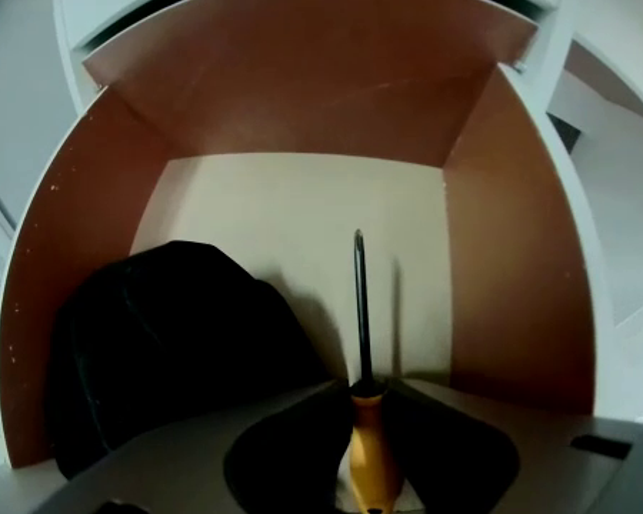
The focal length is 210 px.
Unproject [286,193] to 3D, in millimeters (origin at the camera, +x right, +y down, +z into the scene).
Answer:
(-28, -50, 171)

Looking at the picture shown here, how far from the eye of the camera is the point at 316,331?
0.421ft

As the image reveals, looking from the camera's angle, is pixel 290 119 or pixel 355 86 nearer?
pixel 355 86

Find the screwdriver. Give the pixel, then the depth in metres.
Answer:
(372, 451), 0.081 metres

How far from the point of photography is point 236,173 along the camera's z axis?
0.614 ft

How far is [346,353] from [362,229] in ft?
0.277

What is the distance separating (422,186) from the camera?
0.158m

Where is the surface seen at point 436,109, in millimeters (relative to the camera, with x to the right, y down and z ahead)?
(71, -102, 118)

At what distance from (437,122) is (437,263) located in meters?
0.102

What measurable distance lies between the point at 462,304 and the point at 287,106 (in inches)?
7.00

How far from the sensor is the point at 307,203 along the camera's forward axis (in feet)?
0.541

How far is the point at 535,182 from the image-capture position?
0.056m

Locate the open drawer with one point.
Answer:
(515,256)

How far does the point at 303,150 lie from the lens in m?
0.184

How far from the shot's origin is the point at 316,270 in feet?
0.470

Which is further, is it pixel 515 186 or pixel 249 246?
pixel 249 246

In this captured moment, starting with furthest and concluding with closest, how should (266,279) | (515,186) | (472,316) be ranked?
1. (266,279)
2. (472,316)
3. (515,186)

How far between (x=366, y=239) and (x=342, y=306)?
1.94 inches

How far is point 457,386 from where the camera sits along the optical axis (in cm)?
9.4
